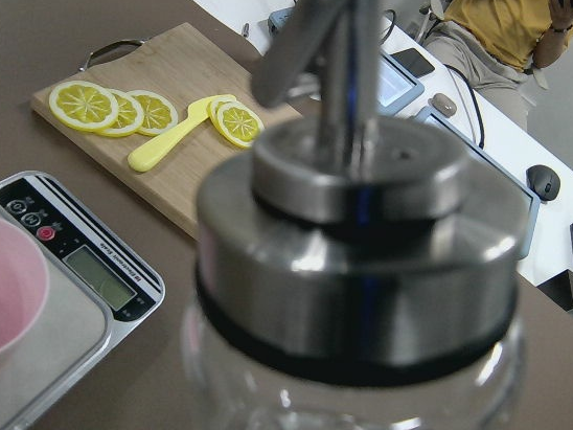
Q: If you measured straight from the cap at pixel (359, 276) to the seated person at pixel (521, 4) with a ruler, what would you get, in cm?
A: 198.2 cm
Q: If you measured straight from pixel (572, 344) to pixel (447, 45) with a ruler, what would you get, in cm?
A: 145.8 cm
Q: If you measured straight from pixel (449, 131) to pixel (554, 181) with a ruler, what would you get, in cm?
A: 28.7 cm
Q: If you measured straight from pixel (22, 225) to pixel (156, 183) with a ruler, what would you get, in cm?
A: 12.2 cm
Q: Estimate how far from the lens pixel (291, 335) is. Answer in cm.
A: 22.2 cm
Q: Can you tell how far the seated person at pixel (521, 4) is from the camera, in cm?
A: 180.6 cm
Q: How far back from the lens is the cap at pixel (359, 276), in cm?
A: 21.4 cm
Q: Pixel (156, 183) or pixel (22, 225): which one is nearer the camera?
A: pixel (22, 225)
